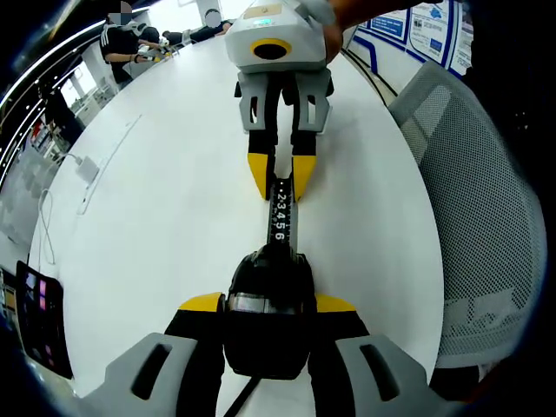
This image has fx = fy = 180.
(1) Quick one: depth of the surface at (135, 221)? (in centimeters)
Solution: 20.2 centimeters
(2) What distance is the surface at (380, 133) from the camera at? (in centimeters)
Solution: 24.3 centimeters
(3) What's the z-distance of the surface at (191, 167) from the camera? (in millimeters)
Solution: 234 millimeters
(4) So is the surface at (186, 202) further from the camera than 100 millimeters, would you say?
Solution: Yes
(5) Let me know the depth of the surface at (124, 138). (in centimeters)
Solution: 31.0 centimeters
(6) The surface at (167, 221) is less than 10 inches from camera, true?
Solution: Yes
